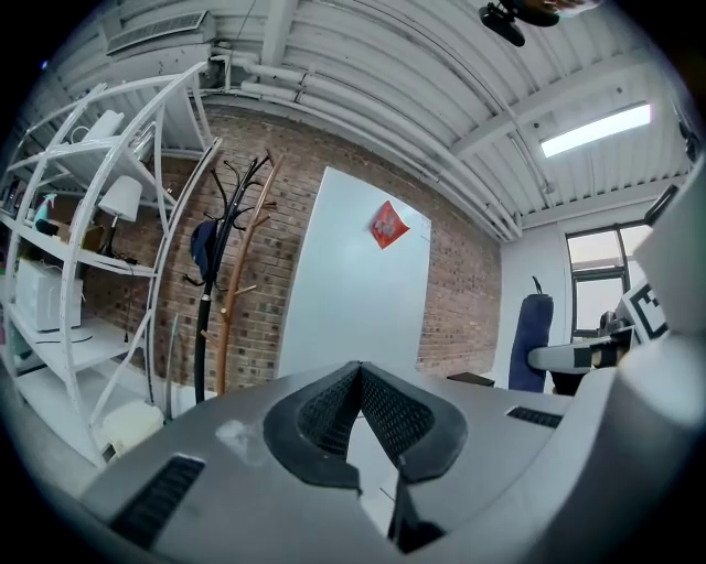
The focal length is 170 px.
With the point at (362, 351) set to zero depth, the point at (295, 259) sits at 0.519m.
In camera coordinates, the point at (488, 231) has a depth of 2.288m.
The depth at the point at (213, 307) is 0.808m.
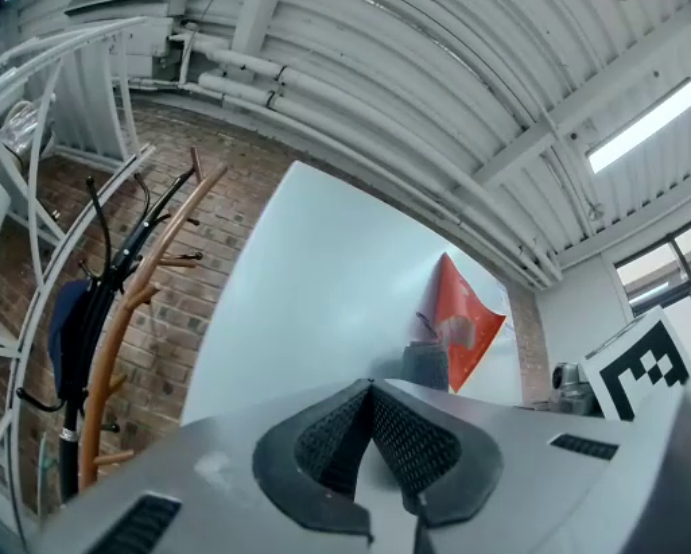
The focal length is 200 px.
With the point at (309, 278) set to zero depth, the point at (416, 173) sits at 0.995m.
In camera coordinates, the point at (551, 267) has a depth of 1.601m.
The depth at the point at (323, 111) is 1.110m.
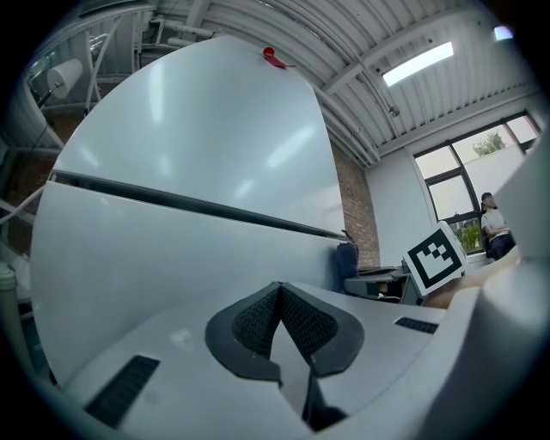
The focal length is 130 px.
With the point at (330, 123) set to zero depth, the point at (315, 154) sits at -1.357m.
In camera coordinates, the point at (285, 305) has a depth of 0.093m.
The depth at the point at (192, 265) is 0.104m.
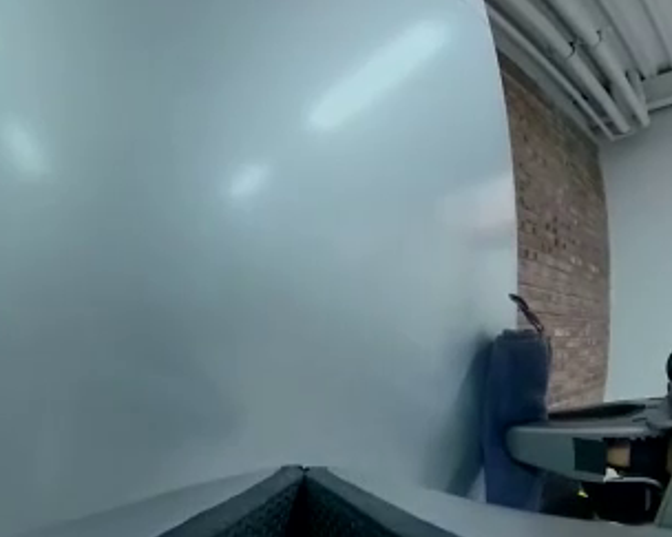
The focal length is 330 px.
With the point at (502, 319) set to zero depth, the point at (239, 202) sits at -0.113m.
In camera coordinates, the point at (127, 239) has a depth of 0.113m.
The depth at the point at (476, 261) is 0.235m.
